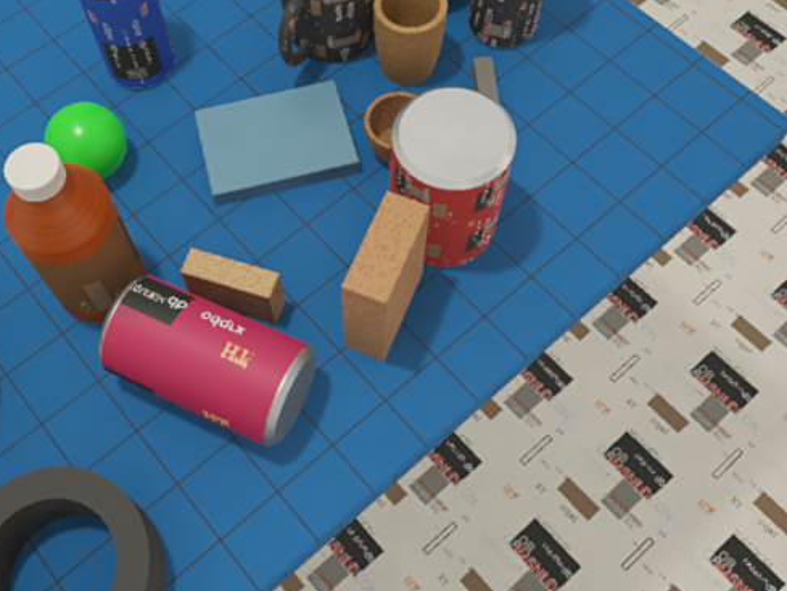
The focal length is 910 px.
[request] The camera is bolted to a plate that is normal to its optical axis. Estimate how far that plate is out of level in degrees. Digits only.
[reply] 25
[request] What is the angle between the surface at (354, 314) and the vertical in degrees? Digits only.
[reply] 0
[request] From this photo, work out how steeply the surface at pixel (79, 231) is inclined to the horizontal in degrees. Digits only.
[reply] 58
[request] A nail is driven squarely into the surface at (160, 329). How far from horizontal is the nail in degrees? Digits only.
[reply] 83
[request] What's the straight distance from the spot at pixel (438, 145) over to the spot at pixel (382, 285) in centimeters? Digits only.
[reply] 9
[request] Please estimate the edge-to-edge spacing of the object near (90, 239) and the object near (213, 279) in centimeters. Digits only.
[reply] 3
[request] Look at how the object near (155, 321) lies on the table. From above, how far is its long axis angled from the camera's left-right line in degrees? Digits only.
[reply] 24
